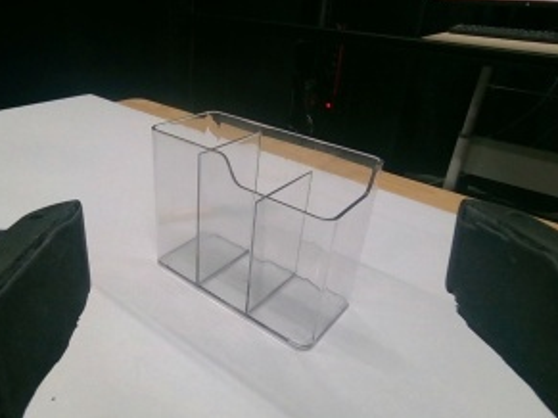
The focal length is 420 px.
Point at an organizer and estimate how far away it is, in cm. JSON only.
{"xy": [265, 225], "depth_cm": 21.8}
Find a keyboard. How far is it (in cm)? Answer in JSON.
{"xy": [532, 35], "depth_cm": 117.8}
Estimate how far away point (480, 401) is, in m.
0.21
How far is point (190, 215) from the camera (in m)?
0.26
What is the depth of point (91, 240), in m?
0.32
